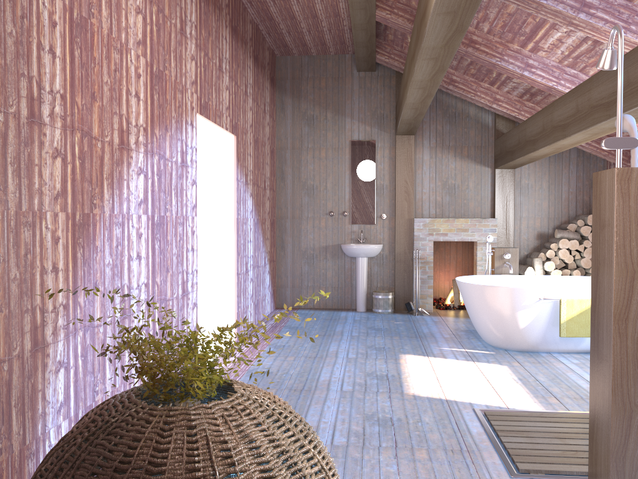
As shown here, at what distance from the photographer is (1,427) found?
7.24 ft

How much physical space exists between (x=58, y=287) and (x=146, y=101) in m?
1.48

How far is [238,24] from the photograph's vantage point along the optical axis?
5.88m

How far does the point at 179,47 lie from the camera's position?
13.6 ft

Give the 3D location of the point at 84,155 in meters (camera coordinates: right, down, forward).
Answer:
(-1.20, -0.43, 2.82)

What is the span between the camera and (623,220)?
236 centimetres

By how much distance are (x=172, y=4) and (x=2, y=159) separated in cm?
229

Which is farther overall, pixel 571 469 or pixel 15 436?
pixel 571 469

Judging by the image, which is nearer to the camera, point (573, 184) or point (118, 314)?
point (118, 314)

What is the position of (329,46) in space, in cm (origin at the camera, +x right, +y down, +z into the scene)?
(14, -262, 751)

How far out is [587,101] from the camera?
4.38 m

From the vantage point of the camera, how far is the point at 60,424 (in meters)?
2.62

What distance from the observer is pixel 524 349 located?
17.3ft

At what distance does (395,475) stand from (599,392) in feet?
3.38

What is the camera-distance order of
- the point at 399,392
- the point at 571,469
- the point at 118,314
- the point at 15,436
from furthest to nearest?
the point at 399,392 > the point at 118,314 > the point at 571,469 > the point at 15,436

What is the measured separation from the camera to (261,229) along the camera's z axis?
707 cm

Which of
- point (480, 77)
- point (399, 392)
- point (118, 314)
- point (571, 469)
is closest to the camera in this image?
point (571, 469)

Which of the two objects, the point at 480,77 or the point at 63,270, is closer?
the point at 63,270

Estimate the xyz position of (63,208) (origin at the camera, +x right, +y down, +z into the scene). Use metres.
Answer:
(-1.22, -0.15, 2.64)

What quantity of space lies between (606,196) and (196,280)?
3.15 meters

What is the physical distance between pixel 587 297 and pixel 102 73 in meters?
4.37

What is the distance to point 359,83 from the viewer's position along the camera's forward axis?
786cm

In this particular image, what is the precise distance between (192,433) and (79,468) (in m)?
0.28
